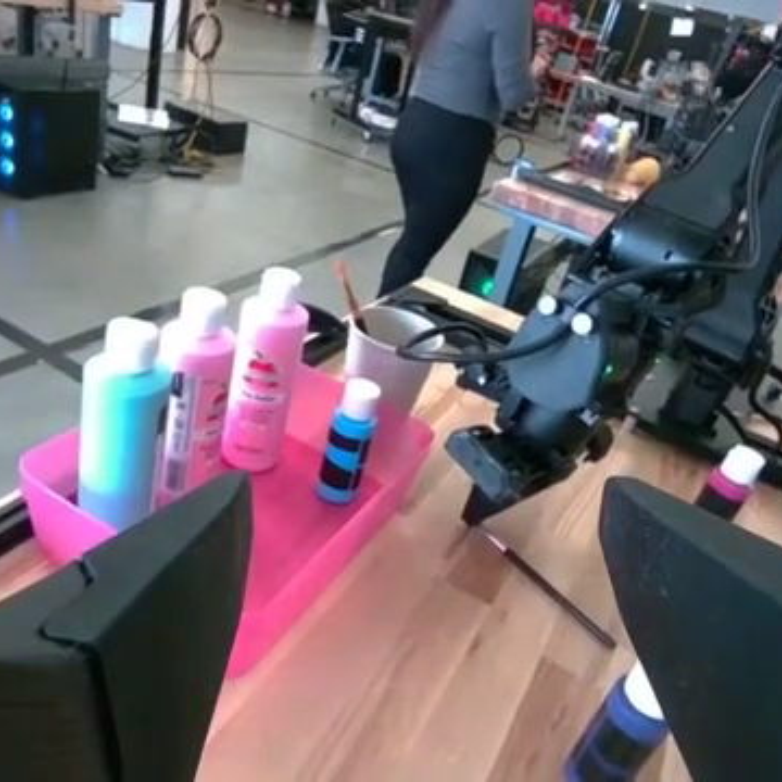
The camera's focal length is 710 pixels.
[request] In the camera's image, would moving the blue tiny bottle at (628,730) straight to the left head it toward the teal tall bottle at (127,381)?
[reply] yes
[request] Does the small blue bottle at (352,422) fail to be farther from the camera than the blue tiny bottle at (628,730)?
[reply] no
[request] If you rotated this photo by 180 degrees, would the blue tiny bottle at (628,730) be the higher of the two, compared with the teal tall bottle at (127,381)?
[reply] yes
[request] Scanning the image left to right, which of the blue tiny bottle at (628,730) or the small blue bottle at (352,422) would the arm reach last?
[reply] the blue tiny bottle
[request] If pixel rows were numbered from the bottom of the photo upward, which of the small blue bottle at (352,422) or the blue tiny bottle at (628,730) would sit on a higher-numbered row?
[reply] the small blue bottle
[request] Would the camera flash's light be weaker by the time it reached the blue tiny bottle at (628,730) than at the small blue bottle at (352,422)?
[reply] no
